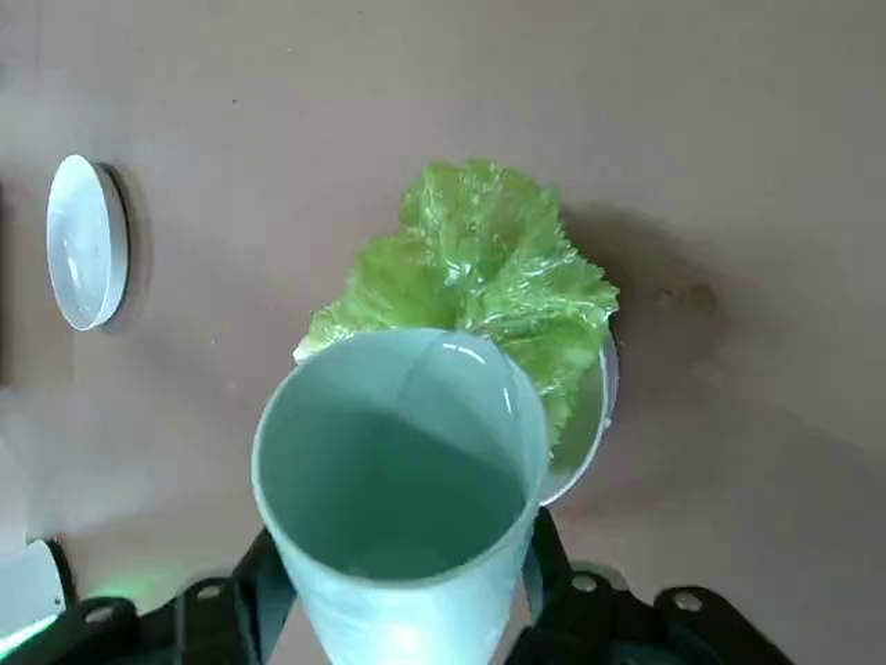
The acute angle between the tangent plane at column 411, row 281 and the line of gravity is 45°.
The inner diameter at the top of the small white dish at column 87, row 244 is 16.5 centimeters.
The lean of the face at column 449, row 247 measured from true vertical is 78°.
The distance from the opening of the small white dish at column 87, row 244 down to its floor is 1.6 centimeters.
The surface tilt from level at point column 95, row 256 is 2°.
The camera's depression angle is 52°.
